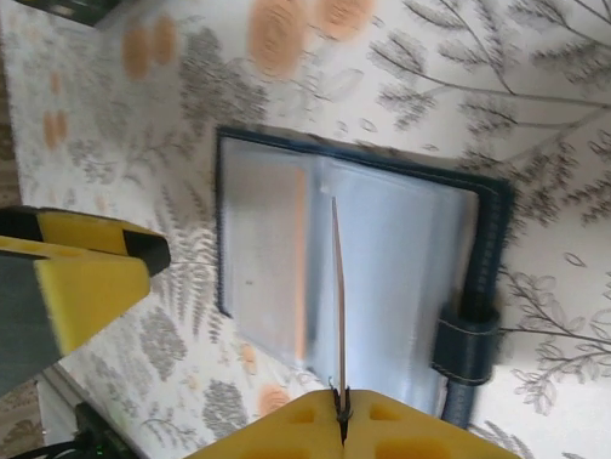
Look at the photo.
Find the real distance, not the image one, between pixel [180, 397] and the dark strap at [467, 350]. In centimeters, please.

About 25.4 cm

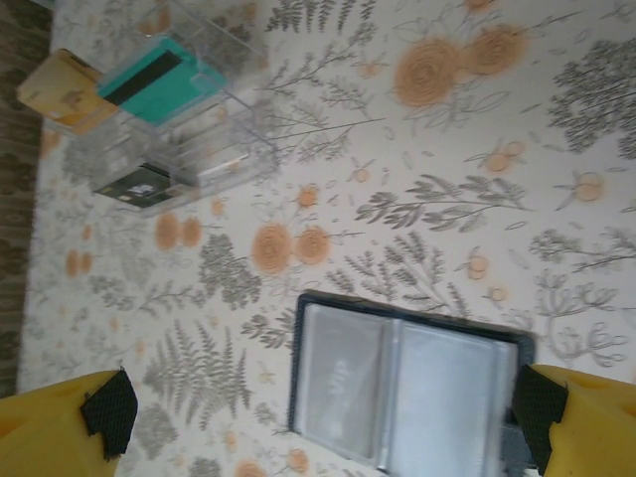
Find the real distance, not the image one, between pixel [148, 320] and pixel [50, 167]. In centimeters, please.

About 34.8 cm

